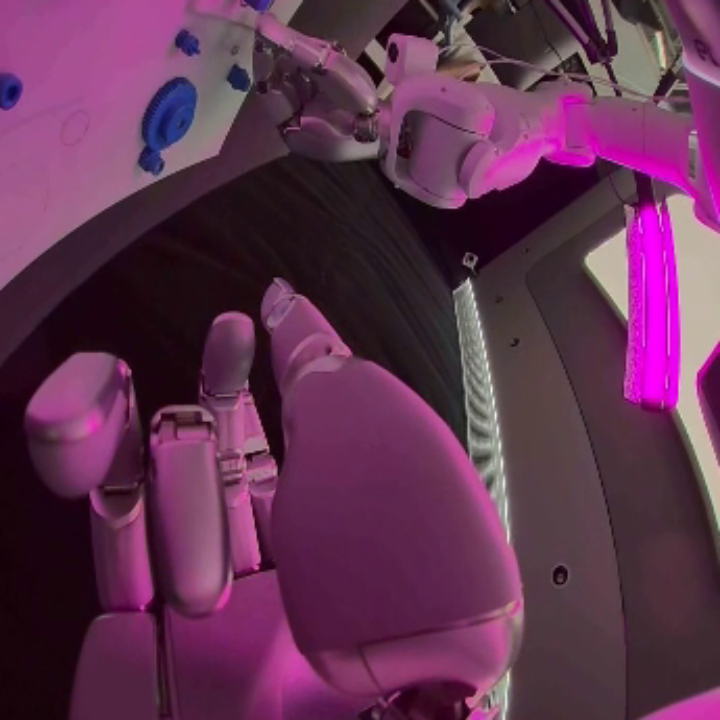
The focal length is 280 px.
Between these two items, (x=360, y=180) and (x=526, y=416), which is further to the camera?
(x=360, y=180)

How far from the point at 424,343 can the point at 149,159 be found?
1707 mm

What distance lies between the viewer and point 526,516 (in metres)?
1.260

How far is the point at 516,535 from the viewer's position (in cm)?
123.3

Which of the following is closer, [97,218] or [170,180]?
[97,218]

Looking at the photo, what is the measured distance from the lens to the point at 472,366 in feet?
7.067

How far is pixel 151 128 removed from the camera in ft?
0.555

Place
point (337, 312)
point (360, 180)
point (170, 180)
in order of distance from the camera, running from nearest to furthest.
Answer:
point (170, 180), point (337, 312), point (360, 180)

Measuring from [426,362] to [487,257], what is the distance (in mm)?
1706

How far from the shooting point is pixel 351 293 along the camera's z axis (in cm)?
131.3

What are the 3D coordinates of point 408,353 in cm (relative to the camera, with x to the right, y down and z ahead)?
(26.5, -3.0, 155.7)

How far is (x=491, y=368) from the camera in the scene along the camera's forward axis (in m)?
2.024

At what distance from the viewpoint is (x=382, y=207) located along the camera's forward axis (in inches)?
85.94

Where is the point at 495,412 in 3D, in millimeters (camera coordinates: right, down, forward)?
(911, 255, 1774)

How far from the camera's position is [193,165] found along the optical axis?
12.41 inches

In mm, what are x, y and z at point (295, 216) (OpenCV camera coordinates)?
(-274, -526, 1196)

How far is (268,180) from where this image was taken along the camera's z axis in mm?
1146

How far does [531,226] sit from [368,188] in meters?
1.737

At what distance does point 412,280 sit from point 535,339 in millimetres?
964

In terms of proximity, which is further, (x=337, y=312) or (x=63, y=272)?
(x=337, y=312)

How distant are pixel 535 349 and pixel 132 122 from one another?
2.205m

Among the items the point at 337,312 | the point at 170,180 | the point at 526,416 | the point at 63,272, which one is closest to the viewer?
the point at 63,272

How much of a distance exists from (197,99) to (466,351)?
2.332m
